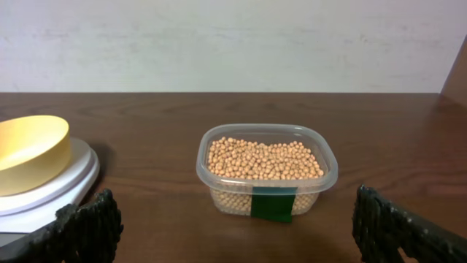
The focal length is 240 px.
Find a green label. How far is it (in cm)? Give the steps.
Position in the image: (271, 205)
Edge pixels: (251, 201), (292, 205)
Apparent span = sqrt((292 - 251)**2 + (205 - 201)**2) = 41 px
True span ~ 4.5 cm
Depth = focal length * true span / apparent span = 240 * 4.5 / 41 = 26.3 cm
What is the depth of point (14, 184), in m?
0.258
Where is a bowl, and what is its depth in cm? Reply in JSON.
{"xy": [34, 135], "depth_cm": 33.0}
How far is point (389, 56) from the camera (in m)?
0.568
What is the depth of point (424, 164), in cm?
37.0
